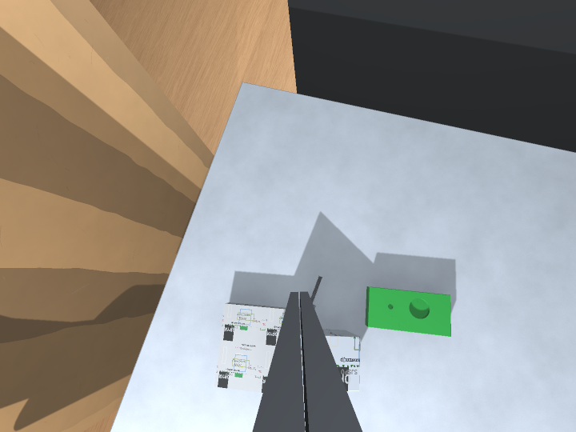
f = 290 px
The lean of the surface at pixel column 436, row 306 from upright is 90 deg.
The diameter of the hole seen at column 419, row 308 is 2.3 cm.
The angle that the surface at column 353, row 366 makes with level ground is 19 deg.
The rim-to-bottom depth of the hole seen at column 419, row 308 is 0.5 cm.
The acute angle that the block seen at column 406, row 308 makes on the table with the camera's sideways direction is 6 deg.
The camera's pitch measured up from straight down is 14 deg.
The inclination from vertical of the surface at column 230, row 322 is 90 deg.
